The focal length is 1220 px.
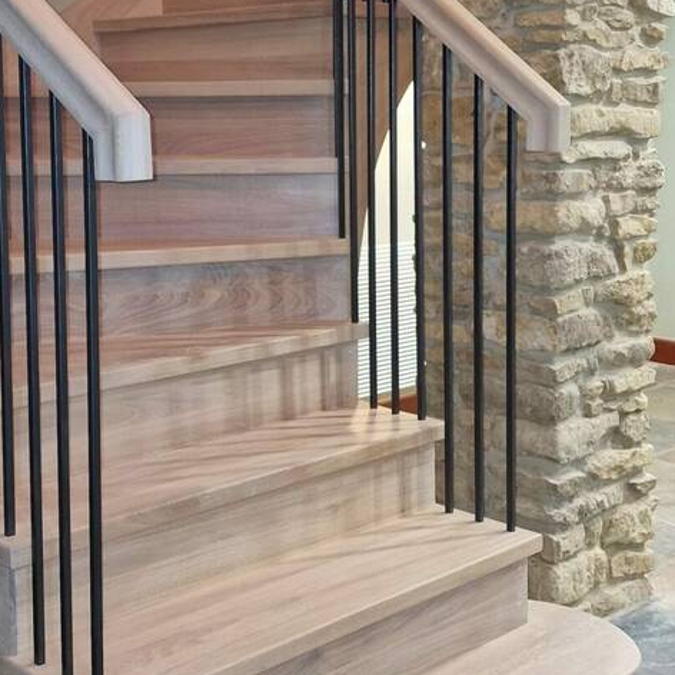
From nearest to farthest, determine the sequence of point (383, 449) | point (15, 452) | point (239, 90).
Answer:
point (15, 452)
point (383, 449)
point (239, 90)

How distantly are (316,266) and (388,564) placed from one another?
2.56 ft

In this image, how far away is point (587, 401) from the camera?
305 centimetres

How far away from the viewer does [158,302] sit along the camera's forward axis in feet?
8.56

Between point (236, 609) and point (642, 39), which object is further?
point (642, 39)

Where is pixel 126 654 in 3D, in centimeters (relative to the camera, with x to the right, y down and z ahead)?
(-33, 49, 192)

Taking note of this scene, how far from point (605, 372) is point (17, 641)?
5.58 feet

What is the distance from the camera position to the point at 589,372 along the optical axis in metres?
3.05

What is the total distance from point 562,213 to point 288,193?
2.12 feet

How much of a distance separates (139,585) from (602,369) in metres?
1.45

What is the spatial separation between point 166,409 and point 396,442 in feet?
1.54

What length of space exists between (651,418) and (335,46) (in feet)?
9.19

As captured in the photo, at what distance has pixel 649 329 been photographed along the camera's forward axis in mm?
3224

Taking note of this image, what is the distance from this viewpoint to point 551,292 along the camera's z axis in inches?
115

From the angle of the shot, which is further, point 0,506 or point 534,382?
point 534,382

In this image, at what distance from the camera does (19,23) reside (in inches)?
65.7

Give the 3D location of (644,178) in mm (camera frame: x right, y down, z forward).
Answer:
(775, -405, 3121)

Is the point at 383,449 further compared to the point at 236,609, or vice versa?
the point at 383,449

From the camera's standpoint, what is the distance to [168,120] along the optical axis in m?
3.06

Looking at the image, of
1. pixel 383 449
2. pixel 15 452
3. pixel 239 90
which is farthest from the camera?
pixel 239 90

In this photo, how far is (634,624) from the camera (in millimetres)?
3163

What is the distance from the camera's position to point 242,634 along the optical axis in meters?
2.00

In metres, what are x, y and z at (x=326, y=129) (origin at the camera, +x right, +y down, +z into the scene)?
(-0.03, -0.52, 3.01)
